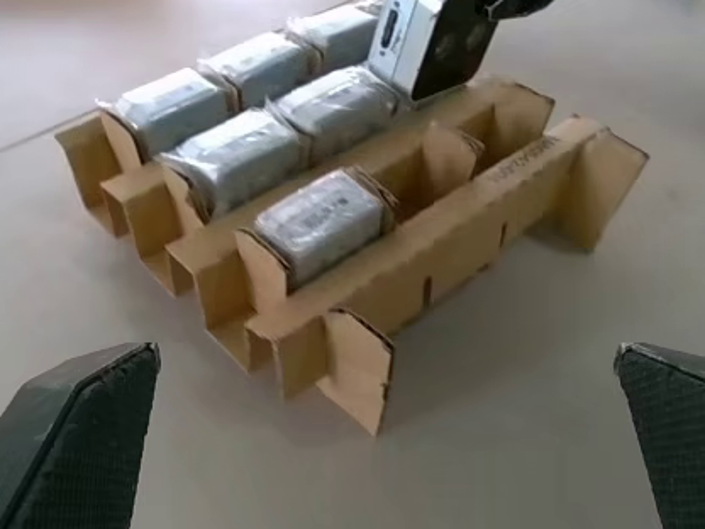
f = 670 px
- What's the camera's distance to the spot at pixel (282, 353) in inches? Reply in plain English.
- It's roughly 7.9 inches from the lens.
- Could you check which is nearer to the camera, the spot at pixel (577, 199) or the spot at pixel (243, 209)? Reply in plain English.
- Should be the spot at pixel (243, 209).
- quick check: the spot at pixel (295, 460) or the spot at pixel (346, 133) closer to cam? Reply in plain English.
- Pretty sure it's the spot at pixel (295, 460).
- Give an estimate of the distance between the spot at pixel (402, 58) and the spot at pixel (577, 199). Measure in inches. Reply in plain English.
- Around 3.7 inches, point to point.
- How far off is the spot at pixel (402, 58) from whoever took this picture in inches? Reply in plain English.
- That's 10.0 inches.
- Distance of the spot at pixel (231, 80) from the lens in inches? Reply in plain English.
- Around 10.9 inches.
